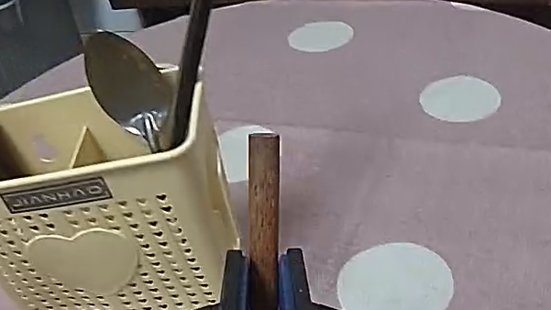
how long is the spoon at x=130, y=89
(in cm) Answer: 5.5 cm
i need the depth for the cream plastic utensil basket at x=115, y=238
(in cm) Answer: 24.7 cm
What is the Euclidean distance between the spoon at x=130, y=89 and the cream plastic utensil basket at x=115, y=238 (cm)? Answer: 7.1 cm
